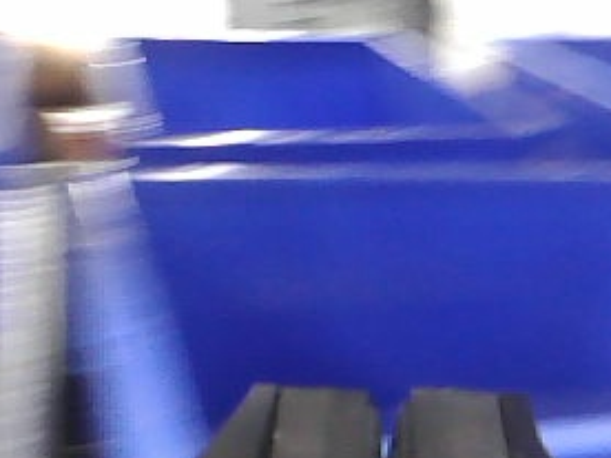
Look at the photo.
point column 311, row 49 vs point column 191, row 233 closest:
point column 191, row 233
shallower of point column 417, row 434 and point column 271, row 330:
point column 417, row 434
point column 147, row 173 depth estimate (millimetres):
699
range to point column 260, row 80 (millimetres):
1323
